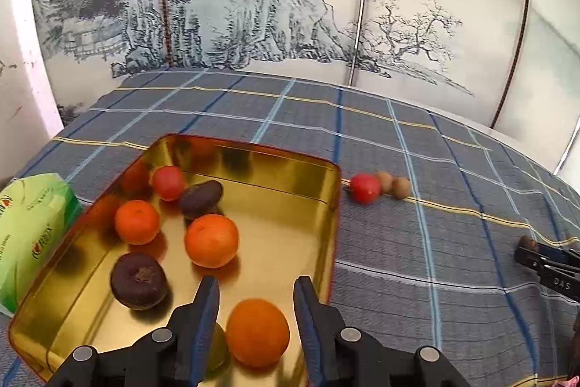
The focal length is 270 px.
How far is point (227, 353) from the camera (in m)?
0.153
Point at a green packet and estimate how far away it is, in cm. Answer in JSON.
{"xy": [52, 206], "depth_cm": 19.4}
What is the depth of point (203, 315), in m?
0.090
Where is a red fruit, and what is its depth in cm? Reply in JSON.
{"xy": [365, 188], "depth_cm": 24.9}
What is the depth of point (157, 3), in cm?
50.6
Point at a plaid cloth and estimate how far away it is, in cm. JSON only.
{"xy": [426, 269], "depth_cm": 20.8}
